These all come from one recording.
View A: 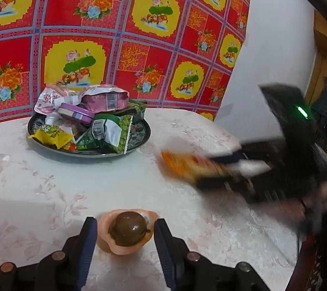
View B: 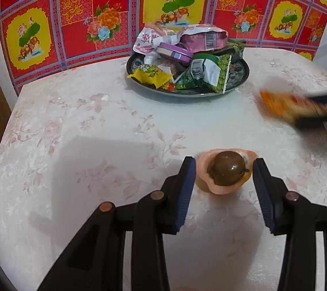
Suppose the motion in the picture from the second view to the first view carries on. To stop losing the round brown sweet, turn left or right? Left.
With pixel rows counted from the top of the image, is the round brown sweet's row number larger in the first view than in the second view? Yes.
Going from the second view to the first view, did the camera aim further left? No.
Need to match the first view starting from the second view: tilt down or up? Up.
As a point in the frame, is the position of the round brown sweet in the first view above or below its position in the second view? Below.
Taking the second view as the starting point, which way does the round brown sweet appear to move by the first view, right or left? Left.
